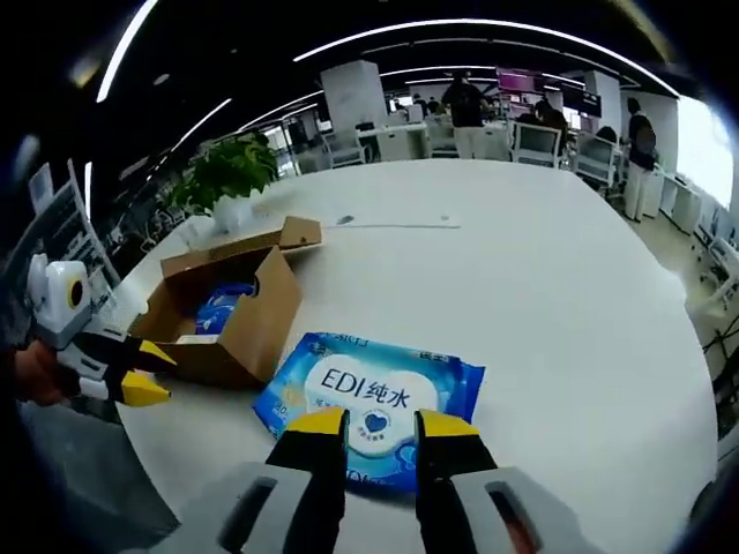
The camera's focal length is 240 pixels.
Query: Of pixel 522,109 and pixel 314,234, is the latter farther from the camera?
Result: No.
Query: Of pixel 413,317 and pixel 562,420, is the latter farther from the camera?
Result: No.
Query: Of pixel 184,225 and pixel 490,399, is the latter farther from the camera?
Result: No.
Query: Judging from the image, how far is pixel 522,109 from pixel 192,386? No need to be exact. Spell it out.
Result: Three hundred fifty-nine centimetres.
Query: the depth at pixel 192,386? No need to be exact. Spell it out.
Result: Twenty-five centimetres.
